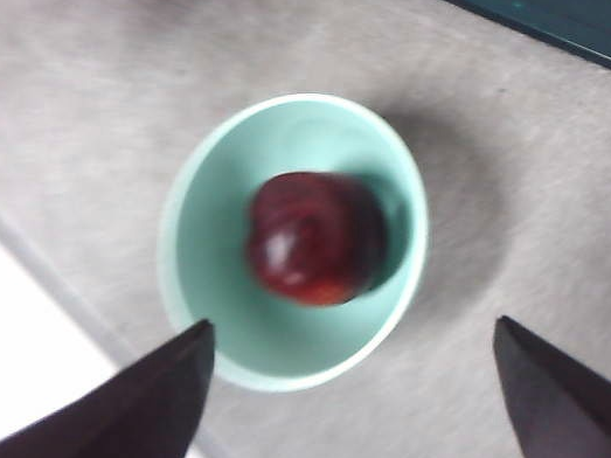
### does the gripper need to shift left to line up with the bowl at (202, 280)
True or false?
true

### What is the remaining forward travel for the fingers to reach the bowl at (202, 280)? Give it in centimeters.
Measured along the approach axis, the fingertips are short of the bowl at (202, 280) by 12.2 cm.

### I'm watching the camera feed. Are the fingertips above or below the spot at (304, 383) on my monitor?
In the image, the fingertips are above the spot at (304, 383).

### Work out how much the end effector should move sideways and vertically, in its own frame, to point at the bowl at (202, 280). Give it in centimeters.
In the gripper's frame, pointing the fingers straight at the bowl at (202, 280) calls for a shift of 7.3 cm to the left and 5.3 cm down.

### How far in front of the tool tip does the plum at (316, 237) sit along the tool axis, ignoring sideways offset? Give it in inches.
Moving straight along its axis, the tool tip reaches the level of the plum at (316, 237) after 3.5 in.

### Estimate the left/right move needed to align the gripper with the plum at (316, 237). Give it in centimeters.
The lateral shift required before the jaws line up with the plum at (316, 237) is 1.5 cm to the left.

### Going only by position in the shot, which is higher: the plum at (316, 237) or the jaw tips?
In the shot, the plum at (316, 237) appears higher than the jaw tips.

